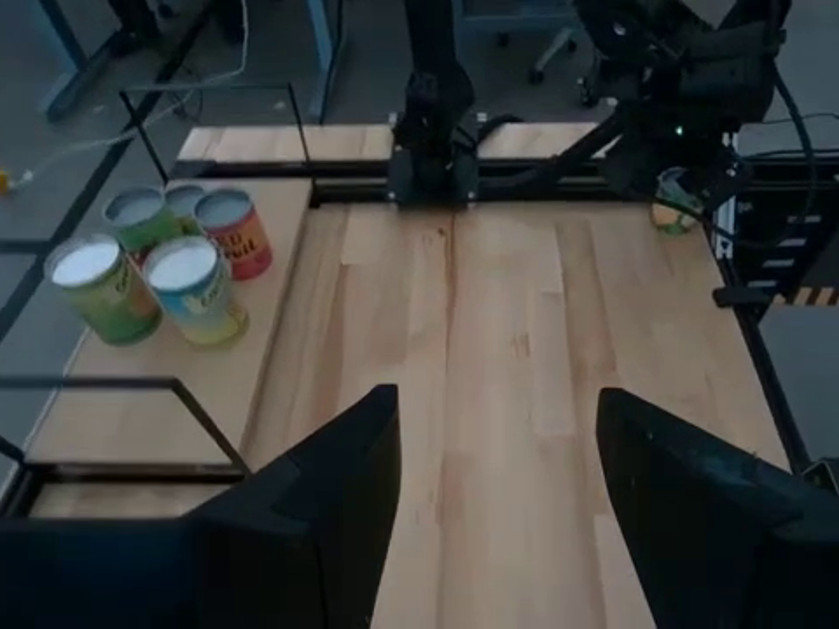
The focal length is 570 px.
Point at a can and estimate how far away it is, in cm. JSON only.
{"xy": [88, 268], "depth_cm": 53.1}
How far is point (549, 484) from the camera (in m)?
0.541
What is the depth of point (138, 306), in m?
0.574
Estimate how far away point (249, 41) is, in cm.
281.8
